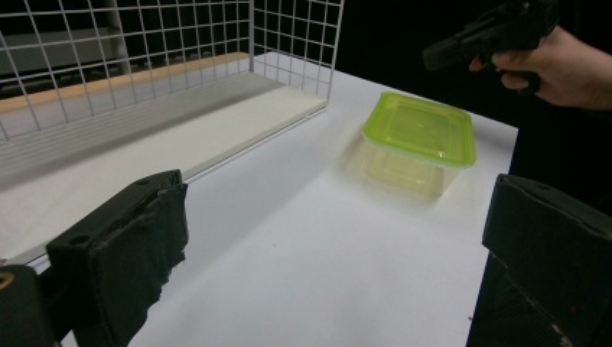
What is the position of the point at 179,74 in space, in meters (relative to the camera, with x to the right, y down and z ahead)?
(-0.196, -0.154, 0.484)

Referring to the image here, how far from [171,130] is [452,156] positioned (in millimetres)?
292

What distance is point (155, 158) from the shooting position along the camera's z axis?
0.983ft

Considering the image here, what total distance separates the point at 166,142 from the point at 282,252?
17.7 cm

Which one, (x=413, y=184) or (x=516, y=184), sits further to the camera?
(x=413, y=184)

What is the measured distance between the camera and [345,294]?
21.7 cm

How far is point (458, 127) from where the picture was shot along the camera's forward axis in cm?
35.1

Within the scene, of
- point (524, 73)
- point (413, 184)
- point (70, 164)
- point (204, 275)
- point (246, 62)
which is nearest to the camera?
point (204, 275)

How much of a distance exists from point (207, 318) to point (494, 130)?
1.570 ft

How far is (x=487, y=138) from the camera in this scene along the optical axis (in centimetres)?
45.3

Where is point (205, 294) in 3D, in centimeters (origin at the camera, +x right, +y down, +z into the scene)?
(-6.6, 7.9, 20.6)

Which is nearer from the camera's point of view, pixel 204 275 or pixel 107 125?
pixel 204 275

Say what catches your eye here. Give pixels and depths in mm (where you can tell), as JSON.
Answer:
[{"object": "white wire rack", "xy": [289, 44]}, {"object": "lime-green lid", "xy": [420, 130], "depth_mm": 337}]

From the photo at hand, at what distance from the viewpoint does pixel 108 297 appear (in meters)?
0.06

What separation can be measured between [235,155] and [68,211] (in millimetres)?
155

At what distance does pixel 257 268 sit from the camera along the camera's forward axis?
22.7cm

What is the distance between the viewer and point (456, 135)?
0.34m

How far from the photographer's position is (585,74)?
0.35 meters
